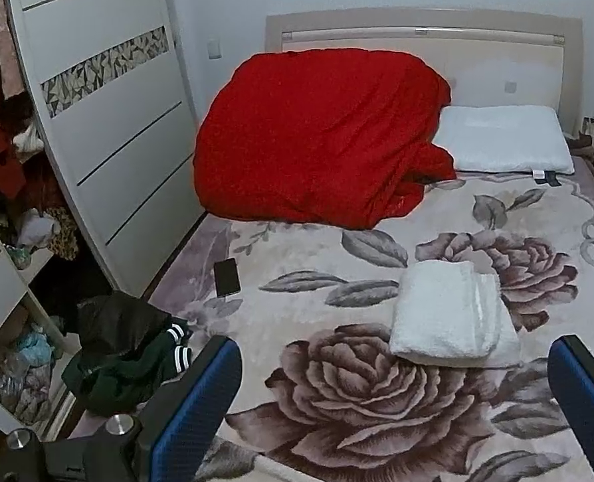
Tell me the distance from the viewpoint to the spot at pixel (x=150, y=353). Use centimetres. Roughly 96.1 centimetres.
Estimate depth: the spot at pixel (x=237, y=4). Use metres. The camera is 1.796 metres from the spot at pixel (x=237, y=4).
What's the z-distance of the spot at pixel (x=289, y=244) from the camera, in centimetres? 130.9 centimetres or so.
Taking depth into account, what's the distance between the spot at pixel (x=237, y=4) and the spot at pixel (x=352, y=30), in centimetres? 62.1 centimetres
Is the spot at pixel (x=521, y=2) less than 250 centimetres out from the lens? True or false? True.
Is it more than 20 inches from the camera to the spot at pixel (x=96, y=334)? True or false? True.
